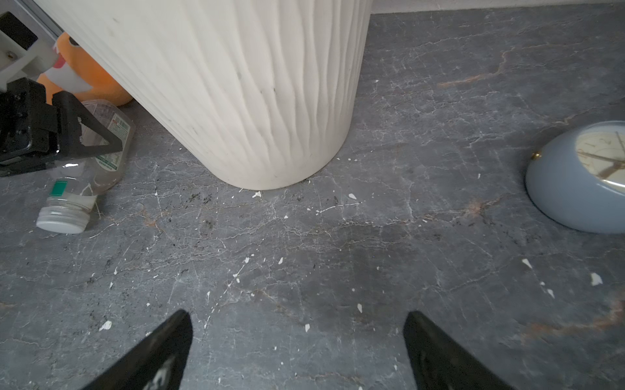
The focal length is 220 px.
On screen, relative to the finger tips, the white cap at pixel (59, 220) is higher.
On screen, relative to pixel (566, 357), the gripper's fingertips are higher.
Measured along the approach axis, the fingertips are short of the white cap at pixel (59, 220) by 0.15m.
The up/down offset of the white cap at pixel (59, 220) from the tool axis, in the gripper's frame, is 0.05m down.
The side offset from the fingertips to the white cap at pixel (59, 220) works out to 0.27m to the left.
